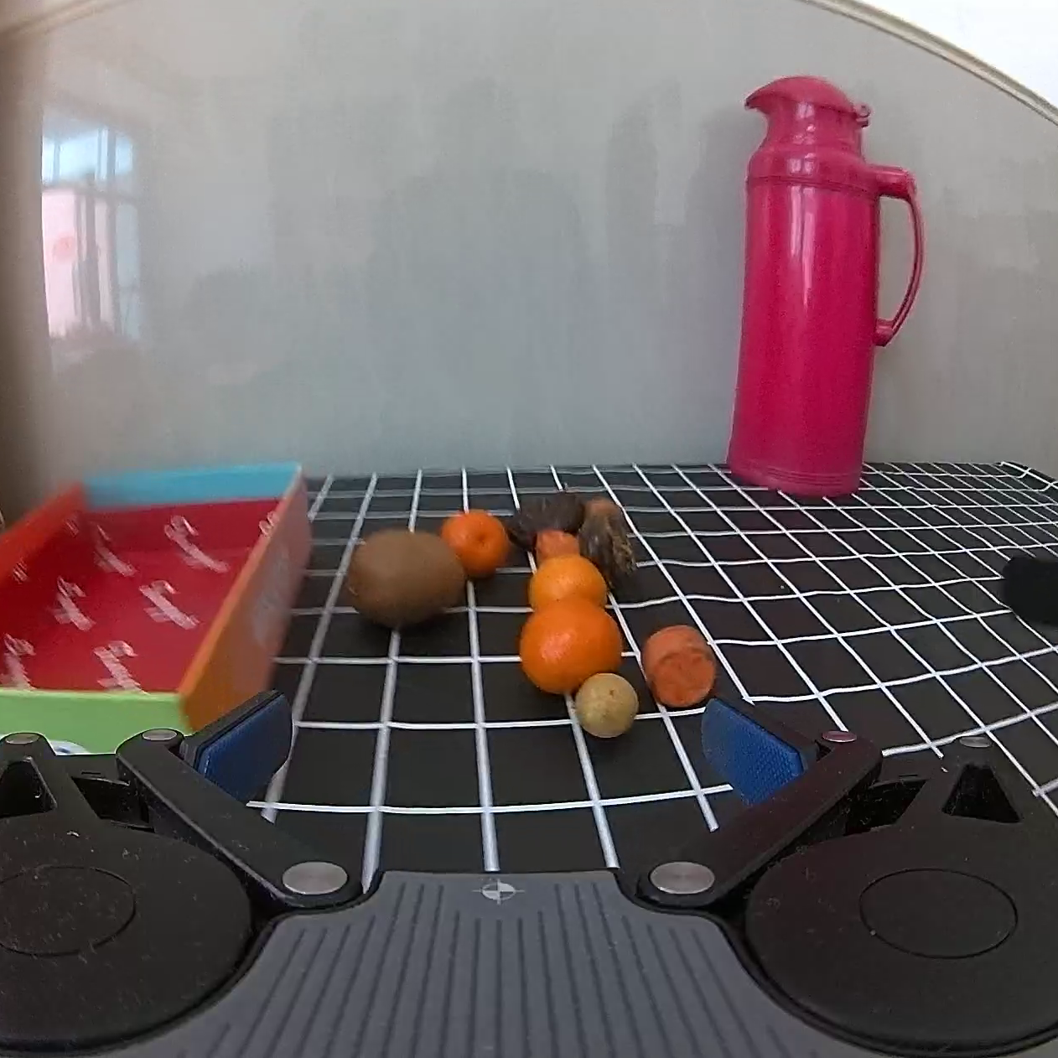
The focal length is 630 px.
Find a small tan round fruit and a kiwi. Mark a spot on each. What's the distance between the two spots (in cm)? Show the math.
Small tan round fruit: at (604, 703), depth ≈ 22.7 cm
Kiwi: at (404, 578), depth ≈ 29.6 cm
Gap across the image ≈ 9.5 cm
Depth gap = 29.6 − 22.7 = 6.9 cm
Straight-line distance = √(gap across the image² + depth gap²) = √(9.5² + 6.9²) = 11.7 cm
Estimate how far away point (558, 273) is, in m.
0.524
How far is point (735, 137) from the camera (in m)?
0.479
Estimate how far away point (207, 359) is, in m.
0.520
